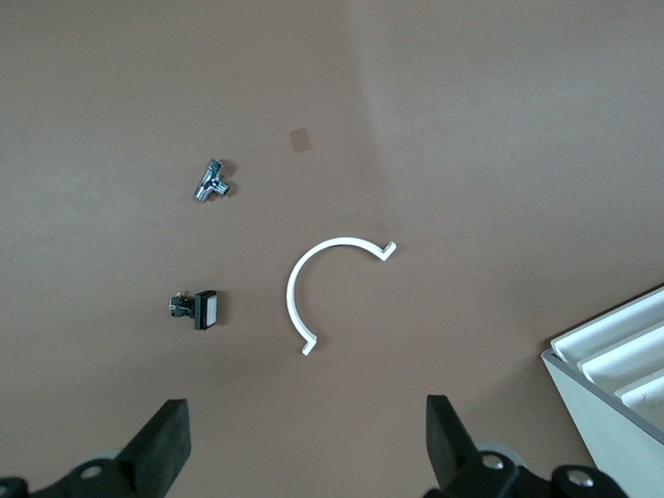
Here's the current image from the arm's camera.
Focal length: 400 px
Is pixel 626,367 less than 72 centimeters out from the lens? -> Yes.
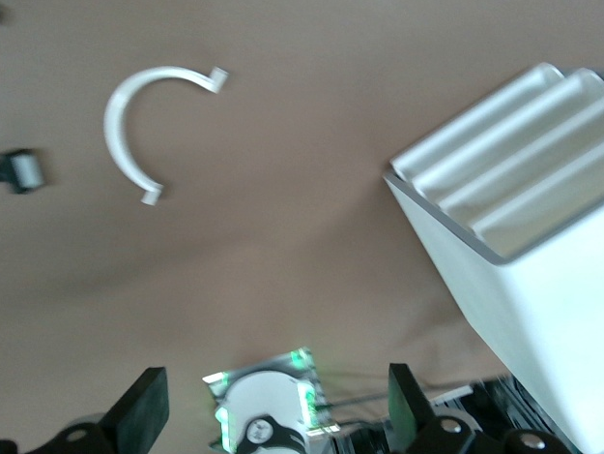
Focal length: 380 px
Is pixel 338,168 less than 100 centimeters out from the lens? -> Yes.
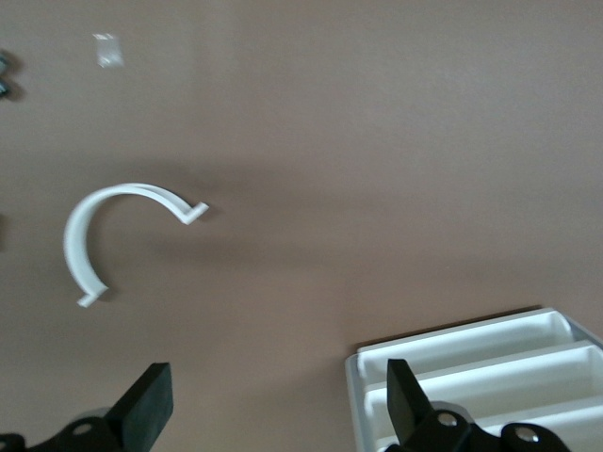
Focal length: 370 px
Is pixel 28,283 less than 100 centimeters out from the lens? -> Yes.
